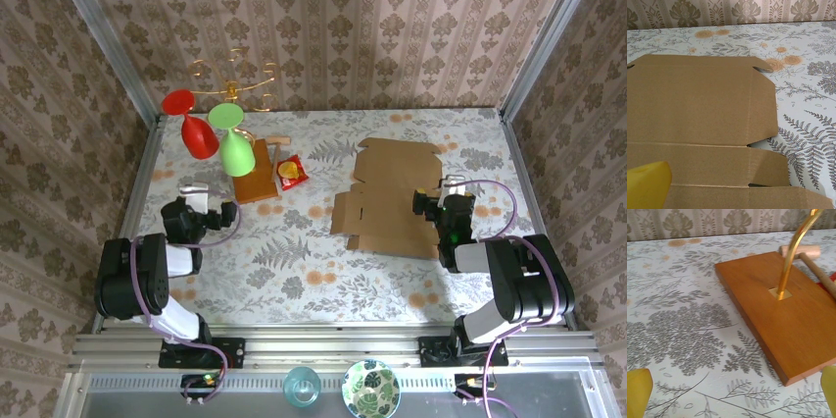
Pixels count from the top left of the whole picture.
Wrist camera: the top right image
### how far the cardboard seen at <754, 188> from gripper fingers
0.057 m

